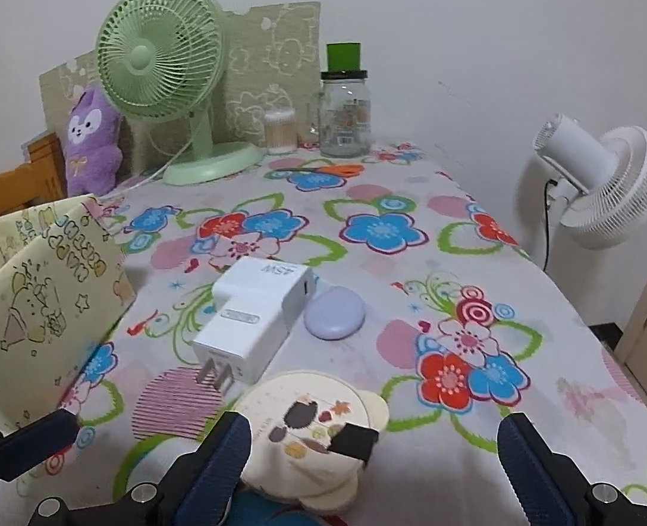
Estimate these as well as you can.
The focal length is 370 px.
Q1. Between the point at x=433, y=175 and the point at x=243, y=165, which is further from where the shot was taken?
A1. The point at x=243, y=165

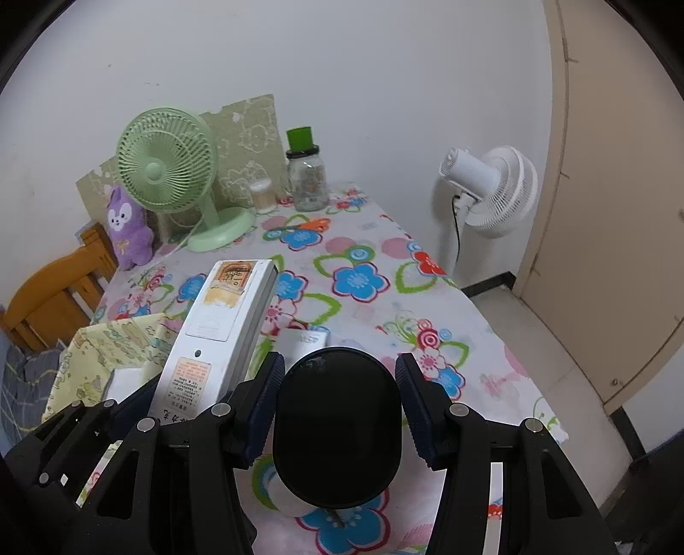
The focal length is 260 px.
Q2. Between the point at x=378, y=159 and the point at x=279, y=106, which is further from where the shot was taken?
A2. The point at x=378, y=159

